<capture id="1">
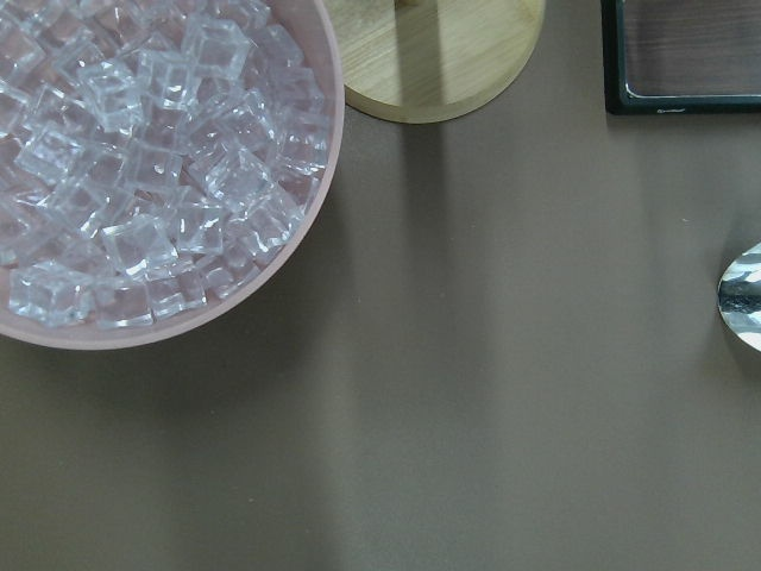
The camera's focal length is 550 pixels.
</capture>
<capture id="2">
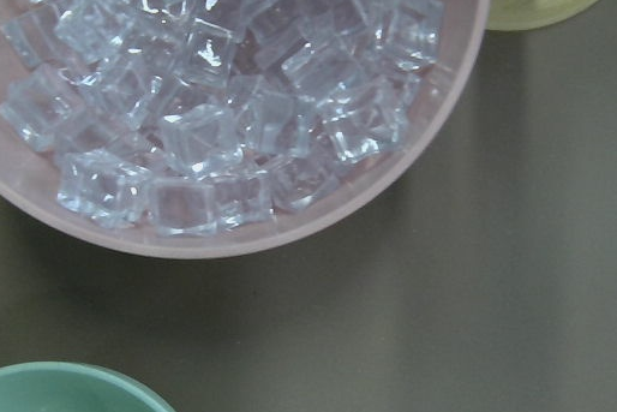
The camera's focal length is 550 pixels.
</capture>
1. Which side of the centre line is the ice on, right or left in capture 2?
left
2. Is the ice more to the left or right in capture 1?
left
